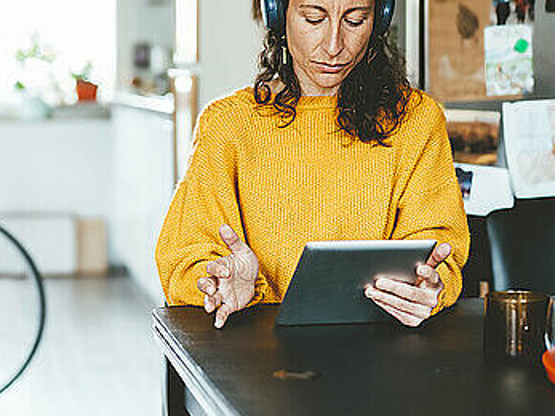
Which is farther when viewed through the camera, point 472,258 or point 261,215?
point 472,258

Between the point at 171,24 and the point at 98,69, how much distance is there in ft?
1.83

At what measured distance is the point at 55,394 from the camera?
4.38m

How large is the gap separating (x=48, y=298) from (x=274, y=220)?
4.27m

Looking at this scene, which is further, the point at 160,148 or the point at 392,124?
the point at 160,148

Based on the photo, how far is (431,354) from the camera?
5.65 ft

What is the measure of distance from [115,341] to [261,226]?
10.7 ft

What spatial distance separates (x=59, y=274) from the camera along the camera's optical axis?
6.88 m

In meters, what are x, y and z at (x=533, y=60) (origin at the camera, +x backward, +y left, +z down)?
(-3.23, -0.65, -0.37)

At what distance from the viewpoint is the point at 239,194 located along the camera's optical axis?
6.98 feet

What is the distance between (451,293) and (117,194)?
5.09 m

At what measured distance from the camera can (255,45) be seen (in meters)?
4.81

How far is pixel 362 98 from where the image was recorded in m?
2.11

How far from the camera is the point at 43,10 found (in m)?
7.17

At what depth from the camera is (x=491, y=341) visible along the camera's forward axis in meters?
1.72

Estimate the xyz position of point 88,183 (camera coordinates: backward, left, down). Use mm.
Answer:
(-7190, 1074, -141)

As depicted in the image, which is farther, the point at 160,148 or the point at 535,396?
the point at 160,148

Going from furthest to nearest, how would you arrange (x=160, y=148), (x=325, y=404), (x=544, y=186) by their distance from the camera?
(x=160, y=148) > (x=544, y=186) > (x=325, y=404)

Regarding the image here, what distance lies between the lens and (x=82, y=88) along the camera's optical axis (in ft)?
23.6

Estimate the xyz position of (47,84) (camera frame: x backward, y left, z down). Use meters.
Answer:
(-7.21, 1.32, -0.71)

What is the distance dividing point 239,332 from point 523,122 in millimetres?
1604

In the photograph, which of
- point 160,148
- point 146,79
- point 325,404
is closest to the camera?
point 325,404

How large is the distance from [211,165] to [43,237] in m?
4.90
